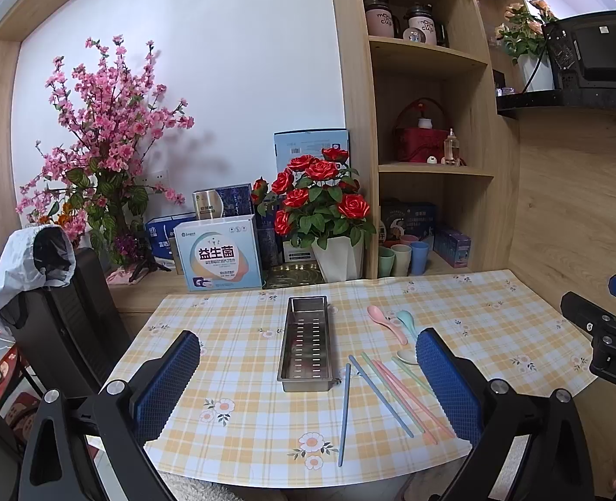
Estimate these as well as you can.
**Question:** Find the depth of the surface at (184, 454). No need to be exact.
**Answer:** 0.30 meters

**Question:** Which is nearer in depth, the surface at (216, 221) or the surface at (236, 434)?
**Answer:** the surface at (236, 434)

**Question:** Estimate the camera's range to the surface at (513, 320). No need to be exact.
**Answer:** 0.54 meters

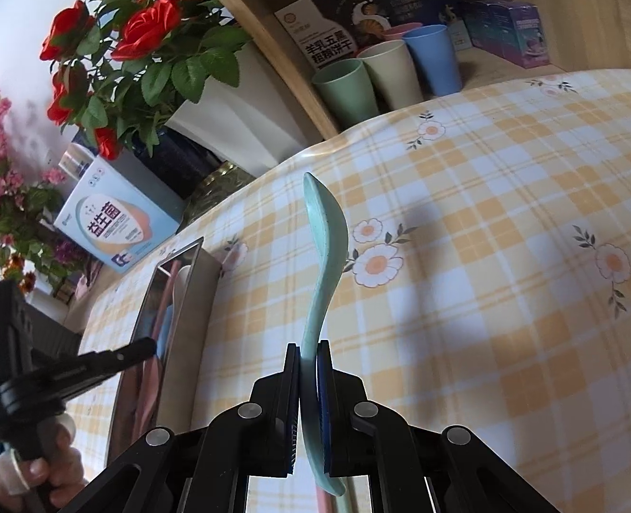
**Question:** Find the depth of the surface at (127, 308). No need to be exact.
**Answer:** 0.43 meters

**Question:** Which is nearer in depth, the surface at (123, 288) or the surface at (63, 328)?
**Answer:** the surface at (123, 288)

**Question:** Estimate the camera's range to the surface at (381, 433). No need to be exact.
**Answer:** 0.07 meters

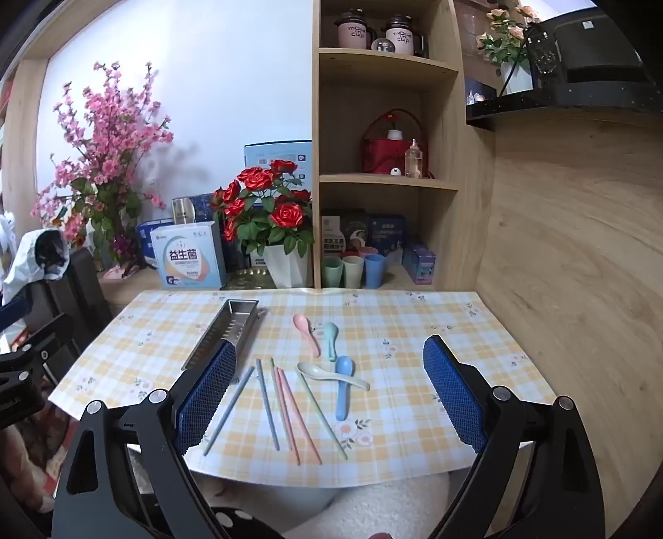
**Question:** Find the depth of the surface at (419, 154). No need to be exact.
**Answer:** 0.70 meters

**Question:** Which is nearer in depth, the surface at (314, 409) or the surface at (406, 453)?
**Answer:** the surface at (406, 453)

**Question:** Estimate the camera's range to the surface at (160, 370). No need to be exact.
**Answer:** 0.47 meters

